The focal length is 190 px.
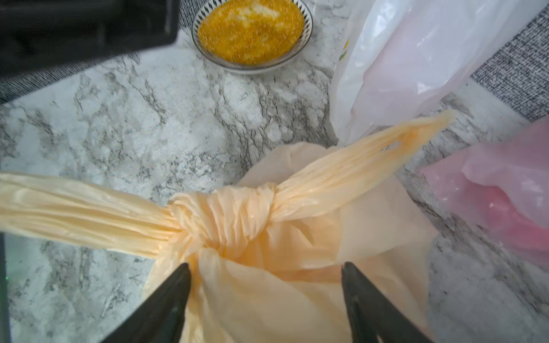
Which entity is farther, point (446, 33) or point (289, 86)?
point (289, 86)

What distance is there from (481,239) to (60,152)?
58.7 cm

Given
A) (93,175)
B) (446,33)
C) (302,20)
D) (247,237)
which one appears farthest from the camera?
(302,20)

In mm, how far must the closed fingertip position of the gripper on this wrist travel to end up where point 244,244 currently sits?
22

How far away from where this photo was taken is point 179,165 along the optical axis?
0.913ft

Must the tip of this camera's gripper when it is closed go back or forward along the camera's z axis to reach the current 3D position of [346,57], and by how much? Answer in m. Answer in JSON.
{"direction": "forward", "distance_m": 0.122}

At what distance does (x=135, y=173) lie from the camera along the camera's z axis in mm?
274

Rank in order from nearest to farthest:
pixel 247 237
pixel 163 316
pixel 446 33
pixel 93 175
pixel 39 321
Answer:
pixel 163 316
pixel 247 237
pixel 446 33
pixel 39 321
pixel 93 175

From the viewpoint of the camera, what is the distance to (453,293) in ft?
0.709

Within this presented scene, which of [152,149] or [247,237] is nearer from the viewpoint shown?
[247,237]

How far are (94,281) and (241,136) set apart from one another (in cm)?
24.5

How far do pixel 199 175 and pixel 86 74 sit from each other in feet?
0.961

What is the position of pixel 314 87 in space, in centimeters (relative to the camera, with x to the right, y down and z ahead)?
(8.3, -12.7, 33.4)

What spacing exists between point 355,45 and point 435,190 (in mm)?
211

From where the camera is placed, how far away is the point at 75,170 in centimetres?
27.6

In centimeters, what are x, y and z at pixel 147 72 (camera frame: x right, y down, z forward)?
(-21.8, -15.9, 34.8)

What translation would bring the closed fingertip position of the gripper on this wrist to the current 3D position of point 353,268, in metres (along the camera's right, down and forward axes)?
(0.039, -0.007, -0.008)

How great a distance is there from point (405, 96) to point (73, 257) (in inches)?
16.75

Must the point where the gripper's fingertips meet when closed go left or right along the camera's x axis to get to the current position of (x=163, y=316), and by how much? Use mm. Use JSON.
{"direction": "left", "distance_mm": 39}

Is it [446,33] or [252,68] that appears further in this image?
[252,68]

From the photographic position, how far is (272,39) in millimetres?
307

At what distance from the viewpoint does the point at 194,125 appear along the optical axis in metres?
0.304

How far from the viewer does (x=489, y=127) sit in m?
0.300

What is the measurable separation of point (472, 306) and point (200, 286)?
0.991 ft

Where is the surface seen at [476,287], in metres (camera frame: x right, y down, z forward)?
(0.238, 0.129, 0.219)

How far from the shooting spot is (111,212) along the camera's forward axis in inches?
4.52

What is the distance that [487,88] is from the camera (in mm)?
336
